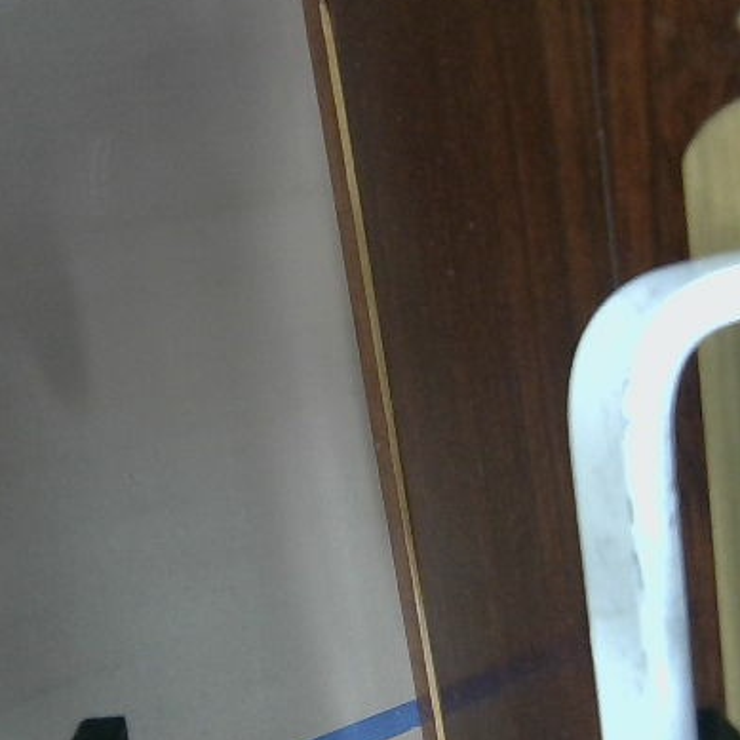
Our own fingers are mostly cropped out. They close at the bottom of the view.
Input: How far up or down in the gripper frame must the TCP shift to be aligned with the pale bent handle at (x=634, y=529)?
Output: up 4.8 centimetres
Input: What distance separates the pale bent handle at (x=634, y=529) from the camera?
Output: 11.3 centimetres
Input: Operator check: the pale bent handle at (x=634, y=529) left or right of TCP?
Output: right
